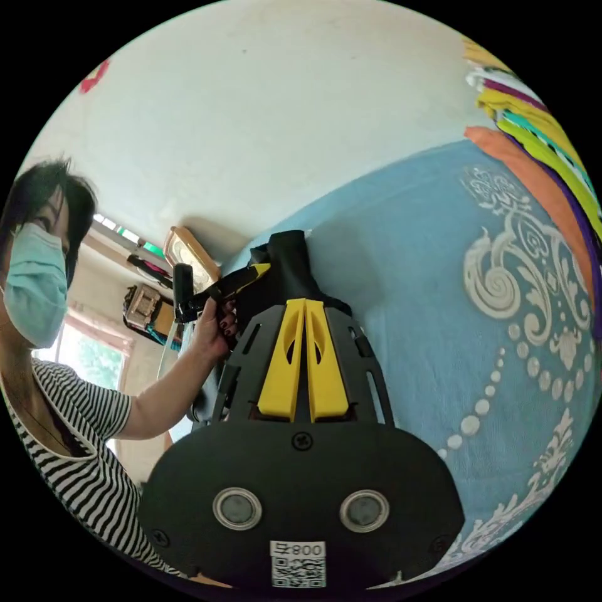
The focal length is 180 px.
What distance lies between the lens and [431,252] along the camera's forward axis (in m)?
0.203

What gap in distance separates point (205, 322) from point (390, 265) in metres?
0.293

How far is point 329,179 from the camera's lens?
0.423 meters

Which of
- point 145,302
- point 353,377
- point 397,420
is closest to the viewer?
point 353,377

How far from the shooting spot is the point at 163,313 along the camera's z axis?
6.645 feet

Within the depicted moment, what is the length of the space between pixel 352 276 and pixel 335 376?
24.0 centimetres

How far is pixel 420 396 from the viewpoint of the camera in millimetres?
156

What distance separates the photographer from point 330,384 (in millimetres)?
67

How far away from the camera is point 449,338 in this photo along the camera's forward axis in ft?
0.513

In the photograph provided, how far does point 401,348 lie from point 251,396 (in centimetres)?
19.4

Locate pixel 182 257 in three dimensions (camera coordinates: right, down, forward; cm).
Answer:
(-70.5, -28.4, 85.7)

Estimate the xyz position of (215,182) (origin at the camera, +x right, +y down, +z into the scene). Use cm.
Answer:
(-30.8, -42.8, 47.6)

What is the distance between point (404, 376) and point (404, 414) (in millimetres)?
45

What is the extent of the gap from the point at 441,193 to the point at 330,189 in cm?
32.9

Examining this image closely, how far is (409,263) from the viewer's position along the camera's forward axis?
0.733 ft

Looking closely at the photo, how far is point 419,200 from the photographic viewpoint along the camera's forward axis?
236mm

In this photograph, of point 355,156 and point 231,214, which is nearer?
point 355,156

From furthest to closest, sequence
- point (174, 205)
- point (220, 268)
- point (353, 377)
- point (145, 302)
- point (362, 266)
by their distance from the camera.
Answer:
point (145, 302) > point (220, 268) > point (174, 205) > point (362, 266) > point (353, 377)

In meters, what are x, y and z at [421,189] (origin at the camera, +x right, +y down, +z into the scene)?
(0.217, -0.217, 0.239)

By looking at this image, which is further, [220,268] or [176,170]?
[220,268]

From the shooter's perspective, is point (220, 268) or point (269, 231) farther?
point (220, 268)

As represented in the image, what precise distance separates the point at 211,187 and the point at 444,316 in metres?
0.742

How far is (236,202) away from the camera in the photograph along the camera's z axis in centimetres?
55.8
